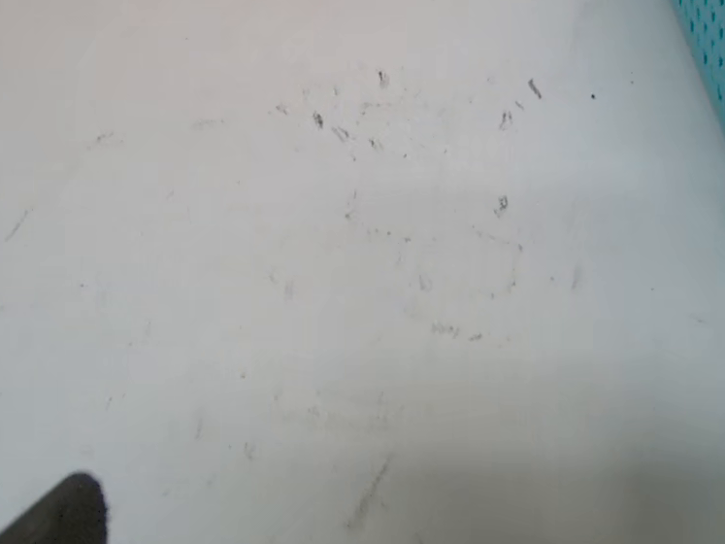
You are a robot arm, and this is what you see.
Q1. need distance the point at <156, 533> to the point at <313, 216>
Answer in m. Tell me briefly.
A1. Roughly 0.107 metres.

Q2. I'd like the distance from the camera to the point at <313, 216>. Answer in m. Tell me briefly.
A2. I'd estimate 0.252 metres.

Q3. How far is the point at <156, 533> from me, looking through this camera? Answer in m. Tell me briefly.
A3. Depth: 0.196 metres.

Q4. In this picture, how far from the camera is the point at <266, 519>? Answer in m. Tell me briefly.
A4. Roughly 0.194 metres.

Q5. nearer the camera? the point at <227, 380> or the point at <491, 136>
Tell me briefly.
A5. The point at <227, 380> is in front.

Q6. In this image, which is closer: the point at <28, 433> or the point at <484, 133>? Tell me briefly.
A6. The point at <28, 433> is the nearer one.

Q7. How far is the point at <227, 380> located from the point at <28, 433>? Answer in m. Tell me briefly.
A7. 0.059 metres or so.

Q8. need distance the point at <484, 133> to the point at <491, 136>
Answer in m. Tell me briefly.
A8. I get 0.003 metres.

